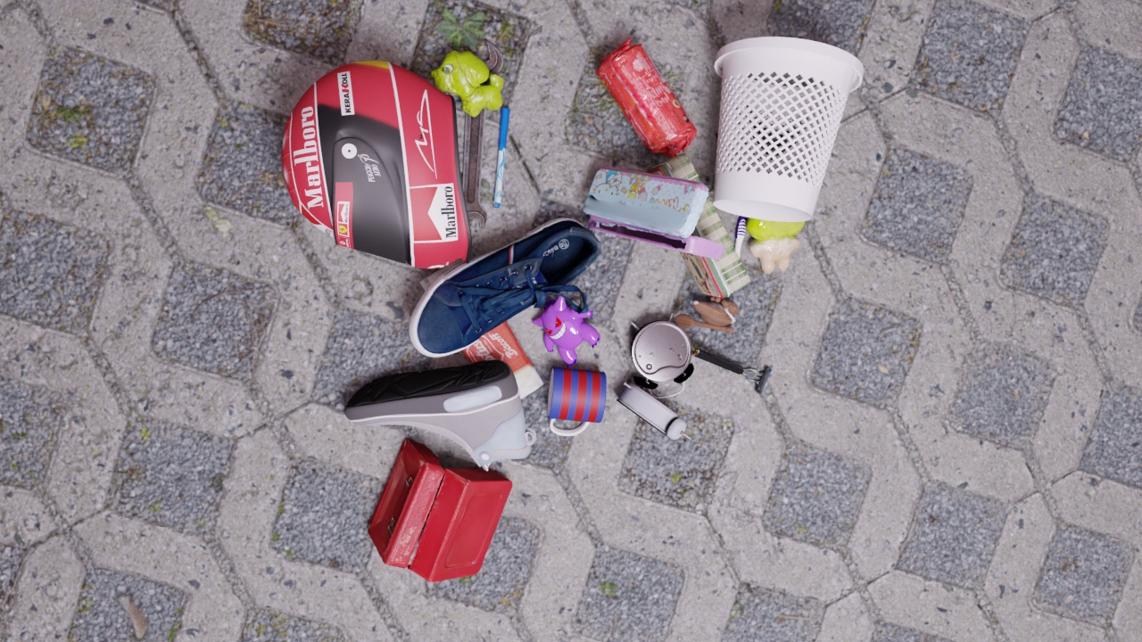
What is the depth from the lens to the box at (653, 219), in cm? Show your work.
Edges: (588, 220), (724, 247)
True size parallel to the image plane ≈ 18.5 cm
Apparent size = √((724 - 588)² + (247 - 220)²) = 139 px
Focal length ≈ 820 px
Depth = focal length · true size / apparent size = 820 · 18.5 / 139 = 109.1 cm
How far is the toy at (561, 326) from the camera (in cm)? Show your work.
Edges: (555, 299), (595, 345)
True size parallel to the image plane ≈ 8.8 cm
Apparent size = √((595 - 555)² + (345 - 299)²) = 61 px
Depth = focal length · true size / apparent size = 820 · 8.8 / 61 = 118.3 cm
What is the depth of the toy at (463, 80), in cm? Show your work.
Edges: (443, 60), (499, 109)
True size parallel to the image plane ≈ 10.3 cm
Apparent size = √((499 - 443)² + (109 - 60)²) = 74 px
Depth = focal length · true size / apparent size = 820 · 10.3 / 74 = 114.1 cm
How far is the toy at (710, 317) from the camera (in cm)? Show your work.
Edges: (673, 316), (734, 322)
True size parallel to the image plane ≈ 8.9 cm
Apparent size = √((734 - 673)² + (322 - 316)²) = 61 px
Depth = focal length · true size / apparent size = 820 · 8.9 / 61 = 119.6 cm
